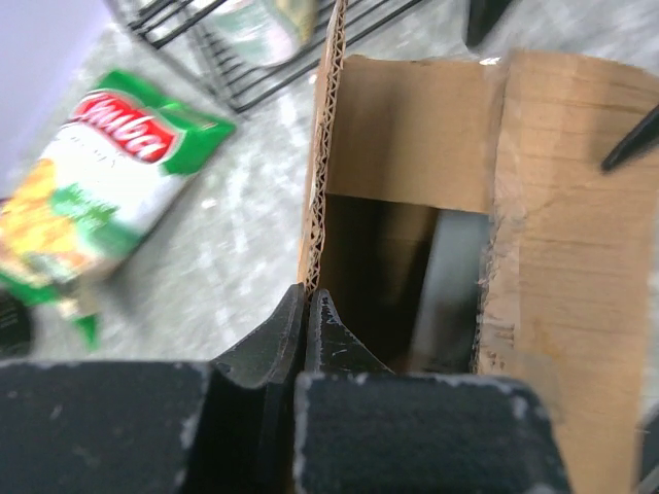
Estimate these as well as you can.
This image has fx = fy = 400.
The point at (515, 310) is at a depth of 177 millimeters.
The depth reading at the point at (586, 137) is 175 millimeters.
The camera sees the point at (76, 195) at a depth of 368 millimeters.
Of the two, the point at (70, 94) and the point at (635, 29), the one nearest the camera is the point at (635, 29).
